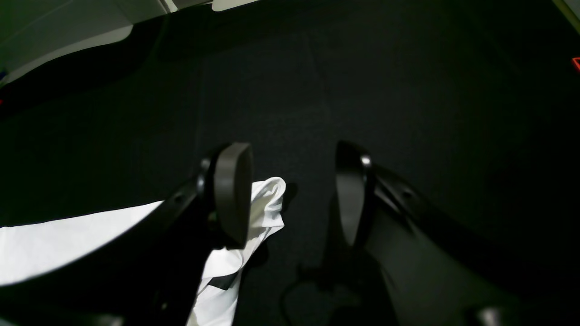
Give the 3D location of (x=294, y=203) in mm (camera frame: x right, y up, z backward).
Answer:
(4, -52, -319)

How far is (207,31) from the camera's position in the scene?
53.1 cm

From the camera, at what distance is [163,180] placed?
36.8cm

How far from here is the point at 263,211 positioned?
30.6cm

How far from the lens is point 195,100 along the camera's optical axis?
437 mm

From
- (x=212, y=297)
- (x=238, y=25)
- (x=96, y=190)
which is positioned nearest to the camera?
(x=212, y=297)

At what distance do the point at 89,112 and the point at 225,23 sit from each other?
12.79 inches

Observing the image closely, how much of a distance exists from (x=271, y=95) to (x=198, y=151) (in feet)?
0.48

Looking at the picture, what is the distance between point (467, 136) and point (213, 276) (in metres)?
0.35

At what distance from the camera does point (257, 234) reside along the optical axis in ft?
0.98

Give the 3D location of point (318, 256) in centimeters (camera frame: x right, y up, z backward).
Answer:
(3.1, -10.7, -28.4)

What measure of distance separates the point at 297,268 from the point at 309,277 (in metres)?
0.02

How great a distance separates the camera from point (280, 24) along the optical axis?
502 millimetres

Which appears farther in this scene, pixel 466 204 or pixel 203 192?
pixel 466 204

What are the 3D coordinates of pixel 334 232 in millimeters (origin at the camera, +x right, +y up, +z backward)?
(51, -81, -295)

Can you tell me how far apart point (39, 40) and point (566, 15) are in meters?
1.06

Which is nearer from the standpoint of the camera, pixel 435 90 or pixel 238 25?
pixel 435 90

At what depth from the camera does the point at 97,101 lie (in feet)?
1.56

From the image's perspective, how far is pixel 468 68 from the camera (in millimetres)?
362

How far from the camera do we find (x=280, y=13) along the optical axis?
1.708 ft

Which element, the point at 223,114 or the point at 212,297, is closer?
the point at 212,297

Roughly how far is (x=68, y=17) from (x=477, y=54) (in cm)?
84.5

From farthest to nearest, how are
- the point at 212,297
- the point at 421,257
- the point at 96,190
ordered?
the point at 96,190 > the point at 212,297 > the point at 421,257
